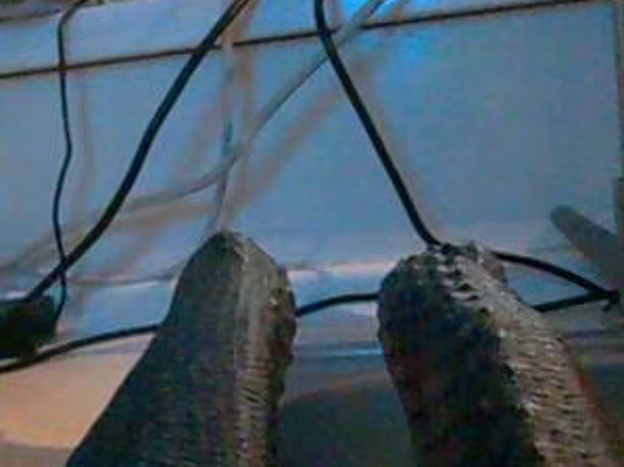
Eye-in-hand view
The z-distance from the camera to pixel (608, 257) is 47cm.
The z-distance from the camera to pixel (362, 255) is 58cm.
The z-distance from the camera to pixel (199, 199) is 60cm.
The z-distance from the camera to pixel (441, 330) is 8cm.
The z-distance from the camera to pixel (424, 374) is 9cm.
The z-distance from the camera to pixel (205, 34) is 55cm.
